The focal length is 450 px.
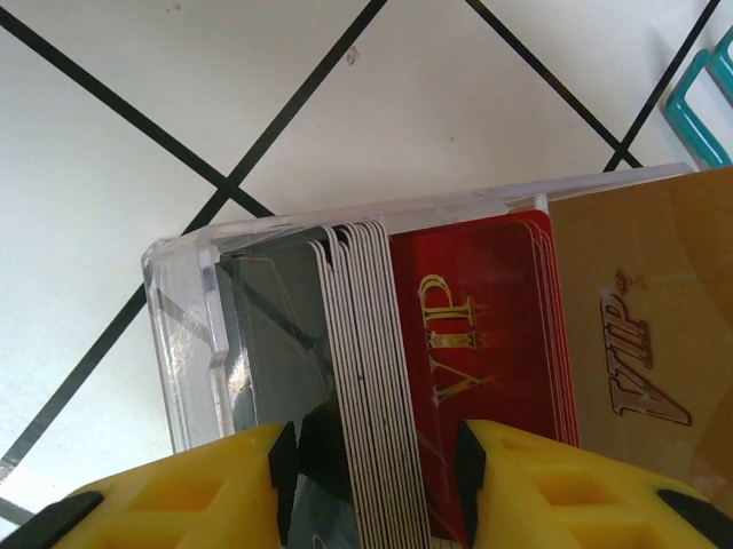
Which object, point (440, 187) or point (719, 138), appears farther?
point (719, 138)

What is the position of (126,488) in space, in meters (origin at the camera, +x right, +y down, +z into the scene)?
(-0.035, 0.031, 0.066)

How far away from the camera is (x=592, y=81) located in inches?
6.42

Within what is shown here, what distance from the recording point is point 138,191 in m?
0.122

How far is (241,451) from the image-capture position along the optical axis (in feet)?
0.253

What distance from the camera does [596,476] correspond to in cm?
6.8

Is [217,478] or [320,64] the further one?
[320,64]

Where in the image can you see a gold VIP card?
[641, 332]

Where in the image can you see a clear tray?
[183,332]

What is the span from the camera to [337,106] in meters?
0.137

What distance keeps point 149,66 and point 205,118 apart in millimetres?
20

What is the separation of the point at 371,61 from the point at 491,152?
0.049 metres

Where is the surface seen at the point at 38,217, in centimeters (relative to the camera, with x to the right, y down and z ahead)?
(-8.5, -1.6, 11.6)

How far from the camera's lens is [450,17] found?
0.148 m

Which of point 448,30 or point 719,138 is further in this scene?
point 719,138

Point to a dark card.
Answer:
[269, 332]

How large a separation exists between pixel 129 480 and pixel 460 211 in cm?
11.7

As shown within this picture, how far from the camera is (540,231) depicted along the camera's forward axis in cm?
8.7

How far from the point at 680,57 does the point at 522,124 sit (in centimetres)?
7.9

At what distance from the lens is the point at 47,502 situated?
116 mm
